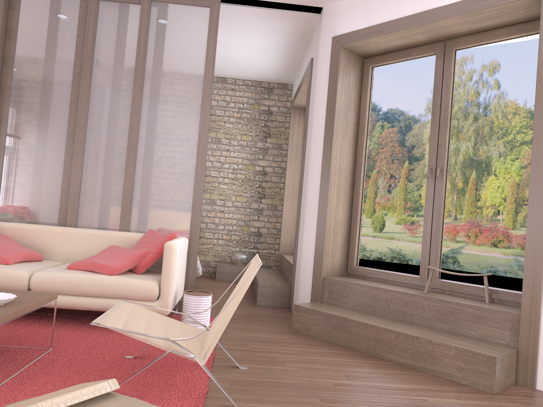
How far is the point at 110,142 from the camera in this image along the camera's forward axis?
4.79 m

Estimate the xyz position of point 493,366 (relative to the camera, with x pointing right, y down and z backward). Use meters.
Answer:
(1.43, 1.05, -3.02)

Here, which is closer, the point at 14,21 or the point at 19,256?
the point at 19,256

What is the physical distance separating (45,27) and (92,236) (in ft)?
7.34

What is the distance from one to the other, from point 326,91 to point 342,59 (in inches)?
13.6

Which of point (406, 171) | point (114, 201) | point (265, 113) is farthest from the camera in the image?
point (265, 113)

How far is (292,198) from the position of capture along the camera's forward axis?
725 centimetres

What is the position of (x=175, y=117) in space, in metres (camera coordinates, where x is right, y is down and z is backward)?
(-0.98, -0.88, -4.79)

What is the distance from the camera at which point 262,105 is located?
770 centimetres

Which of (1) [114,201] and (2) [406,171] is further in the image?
(1) [114,201]

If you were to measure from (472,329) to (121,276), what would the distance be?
2.73 m

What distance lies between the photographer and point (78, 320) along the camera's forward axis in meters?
3.92

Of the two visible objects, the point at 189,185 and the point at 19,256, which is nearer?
the point at 19,256

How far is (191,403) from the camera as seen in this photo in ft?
7.94

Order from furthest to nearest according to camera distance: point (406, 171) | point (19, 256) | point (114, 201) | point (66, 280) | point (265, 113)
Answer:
point (265, 113)
point (114, 201)
point (406, 171)
point (19, 256)
point (66, 280)

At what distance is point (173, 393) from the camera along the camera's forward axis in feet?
8.31

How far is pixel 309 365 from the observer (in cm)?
329

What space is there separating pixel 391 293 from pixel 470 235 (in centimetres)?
82

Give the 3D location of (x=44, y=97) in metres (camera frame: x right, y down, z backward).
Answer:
(-2.32, -1.08, -4.80)

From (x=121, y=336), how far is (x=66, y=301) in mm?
528

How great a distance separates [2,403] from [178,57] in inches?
140

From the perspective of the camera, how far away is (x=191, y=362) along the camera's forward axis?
3.08 m

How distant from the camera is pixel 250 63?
271 inches
